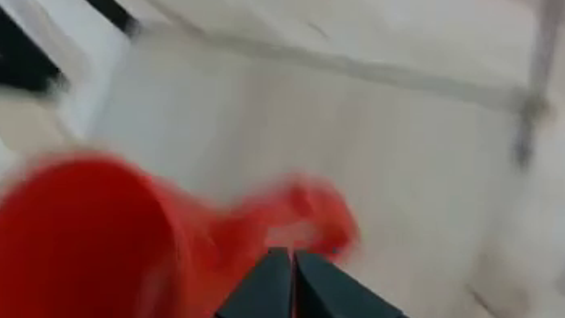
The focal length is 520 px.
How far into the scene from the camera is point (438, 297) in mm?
187

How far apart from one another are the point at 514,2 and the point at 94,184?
0.697 feet

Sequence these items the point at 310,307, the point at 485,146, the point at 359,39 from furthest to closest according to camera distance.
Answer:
the point at 359,39
the point at 485,146
the point at 310,307

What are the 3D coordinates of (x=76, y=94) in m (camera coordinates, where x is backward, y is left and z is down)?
(-0.351, 0.140, -0.044)

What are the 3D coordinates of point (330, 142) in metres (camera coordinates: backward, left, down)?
(-0.221, -0.019, -0.007)

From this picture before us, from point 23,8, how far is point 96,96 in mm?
122

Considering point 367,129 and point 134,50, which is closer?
point 367,129

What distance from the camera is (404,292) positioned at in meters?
0.192

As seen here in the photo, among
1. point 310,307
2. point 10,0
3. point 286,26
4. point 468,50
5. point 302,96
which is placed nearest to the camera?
point 310,307

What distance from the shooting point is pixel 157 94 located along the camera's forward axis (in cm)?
26.3

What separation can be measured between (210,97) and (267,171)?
0.050m

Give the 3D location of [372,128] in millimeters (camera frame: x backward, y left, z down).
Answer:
(-216, -36, -12)

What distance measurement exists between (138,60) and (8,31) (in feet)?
0.414

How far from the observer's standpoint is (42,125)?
354mm

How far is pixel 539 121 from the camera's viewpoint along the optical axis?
0.779ft

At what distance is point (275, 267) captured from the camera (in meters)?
0.094

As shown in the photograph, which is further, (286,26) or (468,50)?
(286,26)

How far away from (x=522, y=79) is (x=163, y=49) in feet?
0.567

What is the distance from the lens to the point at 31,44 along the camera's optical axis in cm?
15.4

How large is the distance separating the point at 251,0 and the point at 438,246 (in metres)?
0.195

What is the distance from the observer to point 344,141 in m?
0.219

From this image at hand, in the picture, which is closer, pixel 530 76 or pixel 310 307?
pixel 310 307

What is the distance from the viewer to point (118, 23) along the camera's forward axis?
272 mm
